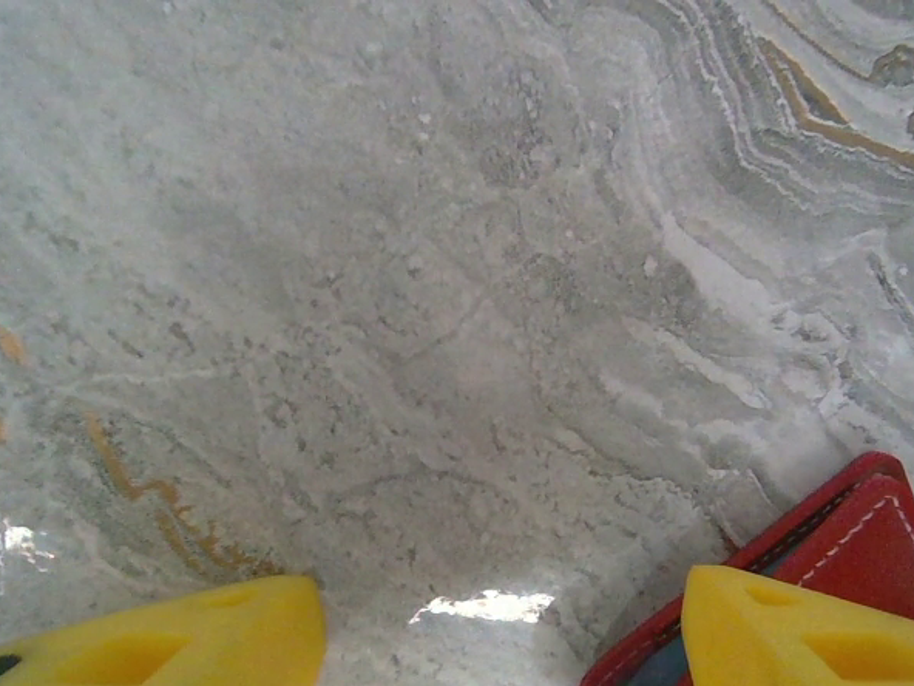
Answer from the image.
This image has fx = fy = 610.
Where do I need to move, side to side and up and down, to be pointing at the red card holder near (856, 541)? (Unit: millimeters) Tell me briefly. The offset is 62 millimeters right and 0 millimeters up.
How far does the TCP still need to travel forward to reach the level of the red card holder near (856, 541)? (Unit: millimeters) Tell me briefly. Looks like 13 millimeters.
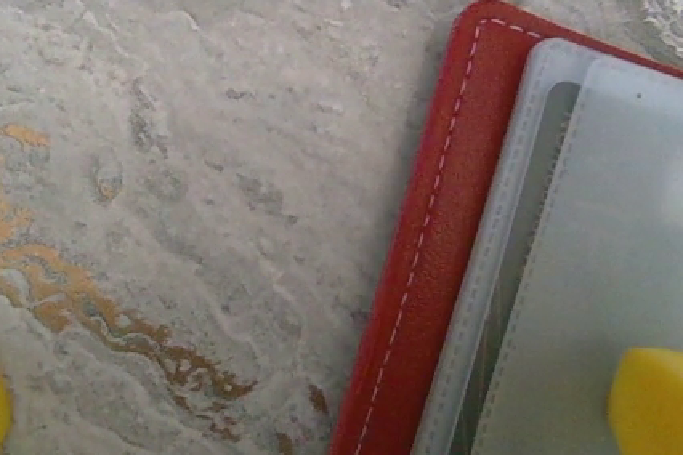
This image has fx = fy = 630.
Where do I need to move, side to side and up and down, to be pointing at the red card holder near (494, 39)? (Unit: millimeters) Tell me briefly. The offset is 30 millimeters right and 45 millimeters up.
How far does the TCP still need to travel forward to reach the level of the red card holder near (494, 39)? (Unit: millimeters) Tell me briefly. Looks like 28 millimeters.
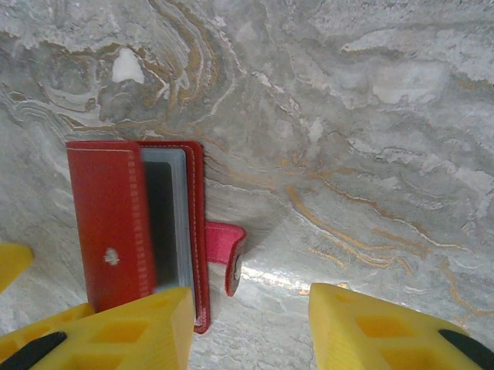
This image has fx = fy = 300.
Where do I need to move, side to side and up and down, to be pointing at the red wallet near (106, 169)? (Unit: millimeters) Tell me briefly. The offset is 60 millimeters left and 24 millimeters up.
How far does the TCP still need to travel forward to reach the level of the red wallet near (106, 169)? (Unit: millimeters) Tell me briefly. Looks like 48 millimeters.
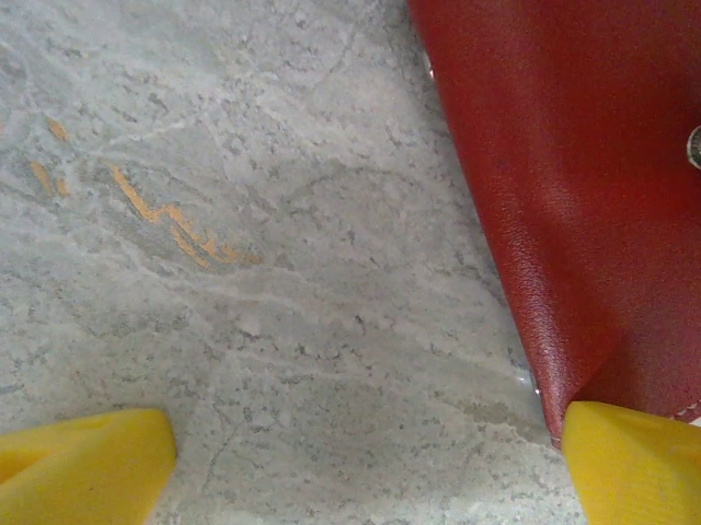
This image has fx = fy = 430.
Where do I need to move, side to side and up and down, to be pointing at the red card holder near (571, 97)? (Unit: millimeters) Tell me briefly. The offset is 39 millimeters right and 65 millimeters up.
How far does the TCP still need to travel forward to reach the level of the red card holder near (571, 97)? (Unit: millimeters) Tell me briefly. Looks like 18 millimeters.
